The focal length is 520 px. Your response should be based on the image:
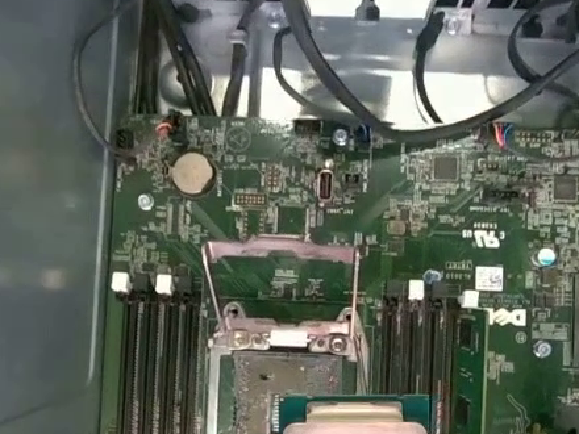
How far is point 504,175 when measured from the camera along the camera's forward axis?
9.80 inches

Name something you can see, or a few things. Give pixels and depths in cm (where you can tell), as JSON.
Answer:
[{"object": "grey case wall", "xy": [13, 200], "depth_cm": 18.8}, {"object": "cover", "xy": [283, 249], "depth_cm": 25.3}, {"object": "socket", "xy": [280, 392]}]

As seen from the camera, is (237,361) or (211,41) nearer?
(237,361)

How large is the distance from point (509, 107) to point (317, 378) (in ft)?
0.508

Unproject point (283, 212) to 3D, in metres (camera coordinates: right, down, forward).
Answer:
(-0.003, -0.002, 0.256)

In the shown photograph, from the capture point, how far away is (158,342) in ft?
0.825

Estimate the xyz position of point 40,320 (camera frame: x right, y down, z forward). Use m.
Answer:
(-0.097, 0.040, 0.206)

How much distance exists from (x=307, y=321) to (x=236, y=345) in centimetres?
3.5

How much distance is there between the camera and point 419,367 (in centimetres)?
23.6

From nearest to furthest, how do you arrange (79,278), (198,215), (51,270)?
(51,270) → (79,278) → (198,215)

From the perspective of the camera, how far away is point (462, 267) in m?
0.245

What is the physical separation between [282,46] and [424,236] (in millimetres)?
124

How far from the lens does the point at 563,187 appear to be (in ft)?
0.804

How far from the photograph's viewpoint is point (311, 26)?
0.624 feet

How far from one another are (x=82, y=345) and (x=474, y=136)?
0.685 feet

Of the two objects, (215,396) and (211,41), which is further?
(211,41)

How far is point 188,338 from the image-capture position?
0.814 ft

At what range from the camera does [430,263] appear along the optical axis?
24.6 centimetres
